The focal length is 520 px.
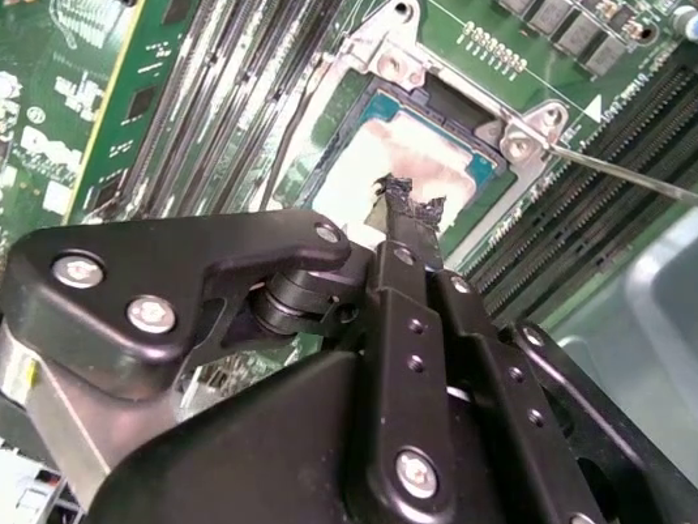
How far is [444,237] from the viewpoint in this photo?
18.3 centimetres

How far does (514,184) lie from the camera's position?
17.1 centimetres

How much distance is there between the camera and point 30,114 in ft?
0.545

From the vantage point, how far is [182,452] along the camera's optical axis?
0.191 feet

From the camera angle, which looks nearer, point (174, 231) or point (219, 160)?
point (174, 231)

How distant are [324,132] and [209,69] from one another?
0.126 ft

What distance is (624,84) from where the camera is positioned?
152 millimetres

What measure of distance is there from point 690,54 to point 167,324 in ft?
0.511

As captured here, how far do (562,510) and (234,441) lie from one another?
0.142 feet

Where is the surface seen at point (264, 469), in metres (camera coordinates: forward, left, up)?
(0.061, 0.010, -0.024)

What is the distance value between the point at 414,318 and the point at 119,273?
0.050 m

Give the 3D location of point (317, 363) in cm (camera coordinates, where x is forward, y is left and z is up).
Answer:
(8.3, 0.5, -1.6)

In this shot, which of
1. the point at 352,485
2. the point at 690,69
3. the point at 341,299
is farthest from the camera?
the point at 690,69

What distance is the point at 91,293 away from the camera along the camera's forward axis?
68 millimetres

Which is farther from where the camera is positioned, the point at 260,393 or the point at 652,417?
the point at 652,417

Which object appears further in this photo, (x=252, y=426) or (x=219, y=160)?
(x=219, y=160)

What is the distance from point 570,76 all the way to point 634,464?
4.33 inches

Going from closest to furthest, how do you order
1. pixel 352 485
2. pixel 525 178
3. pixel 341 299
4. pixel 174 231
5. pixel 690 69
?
pixel 352 485, pixel 174 231, pixel 341 299, pixel 690 69, pixel 525 178

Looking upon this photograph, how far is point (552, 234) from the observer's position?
0.179 m

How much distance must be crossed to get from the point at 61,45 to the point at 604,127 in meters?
0.167

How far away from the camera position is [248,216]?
0.343 ft

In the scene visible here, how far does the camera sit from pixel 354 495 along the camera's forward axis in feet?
0.201

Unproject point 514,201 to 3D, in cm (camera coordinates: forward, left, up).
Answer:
(17.5, -5.6, 2.0)
